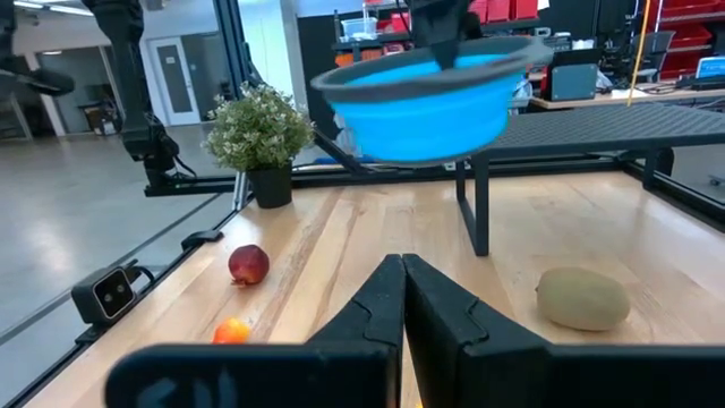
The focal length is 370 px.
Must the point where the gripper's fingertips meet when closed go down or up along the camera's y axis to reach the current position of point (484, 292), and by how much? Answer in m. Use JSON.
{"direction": "down", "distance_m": 0.074}

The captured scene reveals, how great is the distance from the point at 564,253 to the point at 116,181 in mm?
5104

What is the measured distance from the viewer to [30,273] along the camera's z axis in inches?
93.42

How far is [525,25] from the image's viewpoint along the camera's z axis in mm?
2128

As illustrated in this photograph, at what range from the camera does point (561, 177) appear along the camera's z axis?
696mm

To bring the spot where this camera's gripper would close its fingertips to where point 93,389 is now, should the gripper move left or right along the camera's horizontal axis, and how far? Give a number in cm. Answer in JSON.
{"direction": "left", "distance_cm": 24.3}

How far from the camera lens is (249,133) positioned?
591mm

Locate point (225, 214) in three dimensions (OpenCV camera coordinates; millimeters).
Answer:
(-256, 17, 677)

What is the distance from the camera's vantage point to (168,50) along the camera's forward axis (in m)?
4.404

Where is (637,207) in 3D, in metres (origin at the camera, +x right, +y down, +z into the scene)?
(0.408, 0.004, 0.541)

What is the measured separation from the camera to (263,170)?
0.643 m

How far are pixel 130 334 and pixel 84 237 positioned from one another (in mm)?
3178

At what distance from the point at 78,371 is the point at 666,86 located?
3.032 metres

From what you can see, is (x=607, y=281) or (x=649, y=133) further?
(x=649, y=133)

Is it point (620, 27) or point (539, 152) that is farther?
point (620, 27)

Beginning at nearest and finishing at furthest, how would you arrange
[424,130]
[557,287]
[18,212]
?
[424,130]
[557,287]
[18,212]

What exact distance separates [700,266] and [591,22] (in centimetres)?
437.2

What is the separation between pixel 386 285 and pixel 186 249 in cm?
55.0

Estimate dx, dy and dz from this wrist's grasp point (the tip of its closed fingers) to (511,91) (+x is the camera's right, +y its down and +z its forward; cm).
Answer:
(10.6, -10.9, 18.0)

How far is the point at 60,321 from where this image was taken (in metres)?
1.851

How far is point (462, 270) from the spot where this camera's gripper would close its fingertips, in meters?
0.343

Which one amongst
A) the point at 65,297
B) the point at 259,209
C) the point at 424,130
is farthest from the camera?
the point at 65,297

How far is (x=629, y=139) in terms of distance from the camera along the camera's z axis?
38.2cm

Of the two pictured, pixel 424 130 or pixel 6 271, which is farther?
pixel 6 271

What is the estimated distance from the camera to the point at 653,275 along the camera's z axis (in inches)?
15.07

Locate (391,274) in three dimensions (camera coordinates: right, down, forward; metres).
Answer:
(0.007, 0.017, 0.088)

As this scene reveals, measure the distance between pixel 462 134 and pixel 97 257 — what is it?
9.674 feet
